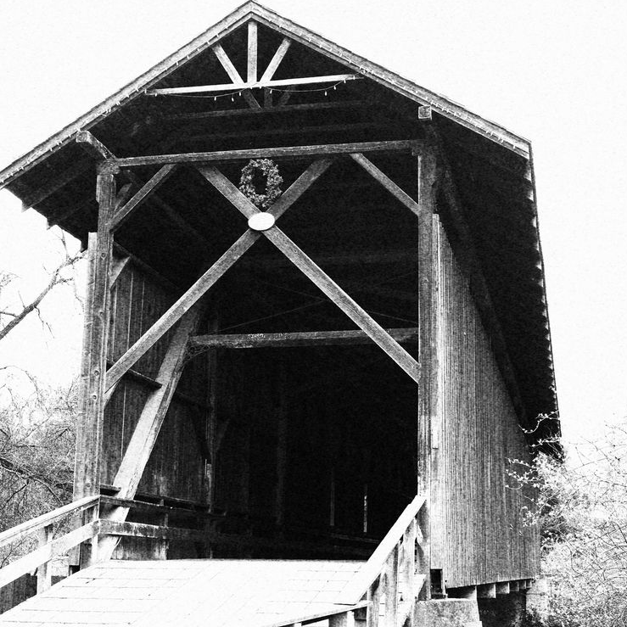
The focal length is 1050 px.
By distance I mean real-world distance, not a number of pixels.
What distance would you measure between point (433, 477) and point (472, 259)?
3810 mm

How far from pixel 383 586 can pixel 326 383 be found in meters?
8.86

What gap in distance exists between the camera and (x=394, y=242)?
1367 cm

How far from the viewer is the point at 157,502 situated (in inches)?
454

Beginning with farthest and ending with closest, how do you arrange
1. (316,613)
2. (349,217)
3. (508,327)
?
(508,327) > (349,217) > (316,613)

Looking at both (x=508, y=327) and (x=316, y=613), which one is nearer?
(x=316, y=613)

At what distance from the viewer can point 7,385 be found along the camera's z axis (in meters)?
15.8

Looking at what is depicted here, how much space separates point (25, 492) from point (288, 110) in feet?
25.8

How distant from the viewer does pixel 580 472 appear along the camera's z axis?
12931 millimetres

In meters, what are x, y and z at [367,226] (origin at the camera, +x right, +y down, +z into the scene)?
(0.69, -1.10, 13.32)

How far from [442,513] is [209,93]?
4.92 m

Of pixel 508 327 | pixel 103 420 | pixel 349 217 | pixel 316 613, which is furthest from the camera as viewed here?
pixel 508 327

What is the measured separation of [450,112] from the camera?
9.73 meters

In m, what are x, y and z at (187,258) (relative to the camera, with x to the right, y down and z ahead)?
(-1.51, -0.66, 12.74)

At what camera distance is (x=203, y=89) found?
405 inches

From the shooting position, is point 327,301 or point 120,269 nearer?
point 120,269

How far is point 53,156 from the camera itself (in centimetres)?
1078

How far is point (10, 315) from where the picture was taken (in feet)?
54.2

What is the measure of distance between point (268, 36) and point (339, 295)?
283 cm

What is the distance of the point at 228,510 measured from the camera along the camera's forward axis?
13543 millimetres

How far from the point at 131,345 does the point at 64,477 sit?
560cm

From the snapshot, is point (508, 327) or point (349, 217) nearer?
point (349, 217)

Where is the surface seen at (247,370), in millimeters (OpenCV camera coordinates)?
(-911, 784, 14506)
